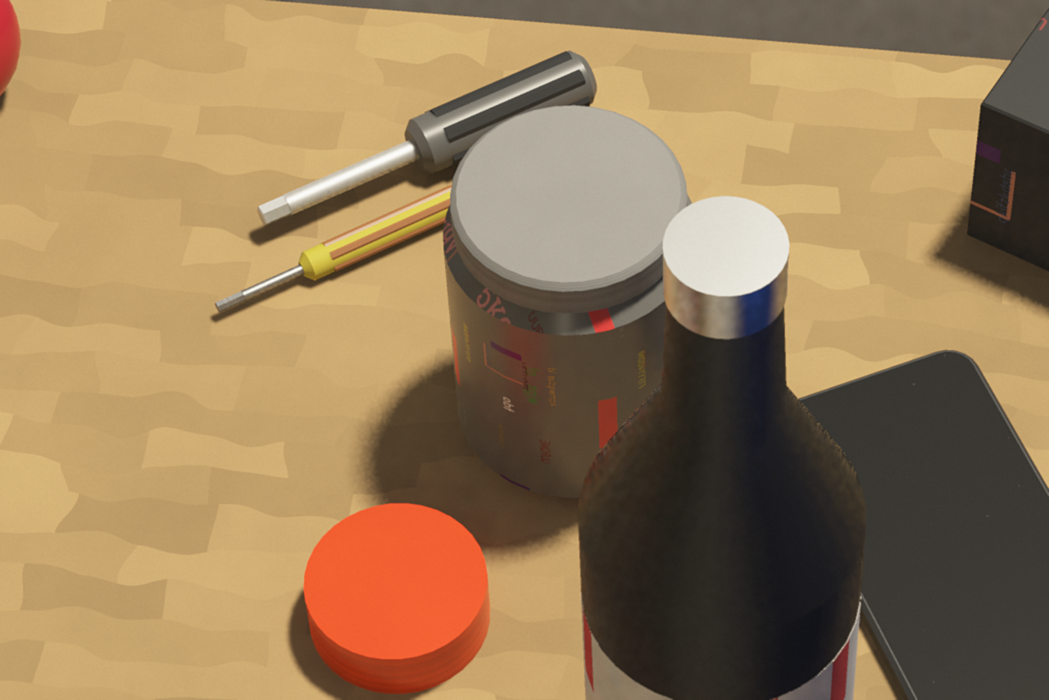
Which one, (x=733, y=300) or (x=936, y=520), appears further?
(x=936, y=520)

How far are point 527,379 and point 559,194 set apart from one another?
0.060 meters

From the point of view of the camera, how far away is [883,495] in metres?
1.149

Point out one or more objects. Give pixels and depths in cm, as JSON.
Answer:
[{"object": "jar", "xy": [557, 287], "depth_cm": 107.0}, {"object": "screwdriver", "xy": [454, 129], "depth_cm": 123.0}]

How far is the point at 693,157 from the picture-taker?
1.245 metres

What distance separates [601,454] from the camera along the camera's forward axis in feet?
3.071

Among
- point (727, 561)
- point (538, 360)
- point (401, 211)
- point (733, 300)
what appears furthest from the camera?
point (401, 211)

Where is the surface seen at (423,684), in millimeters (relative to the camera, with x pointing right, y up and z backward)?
(-32, -106, -1119)

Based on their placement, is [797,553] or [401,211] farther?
[401,211]

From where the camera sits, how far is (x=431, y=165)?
1.234 m

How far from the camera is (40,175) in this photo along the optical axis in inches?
49.27

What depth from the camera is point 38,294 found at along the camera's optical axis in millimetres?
1220

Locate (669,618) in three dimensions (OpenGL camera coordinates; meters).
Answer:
(0.037, -0.069, -0.913)

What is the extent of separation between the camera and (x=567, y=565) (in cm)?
114.7

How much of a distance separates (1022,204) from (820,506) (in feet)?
1.017

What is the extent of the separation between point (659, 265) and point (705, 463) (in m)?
0.201

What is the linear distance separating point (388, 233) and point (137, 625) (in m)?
0.169

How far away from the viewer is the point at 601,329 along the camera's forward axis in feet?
3.554
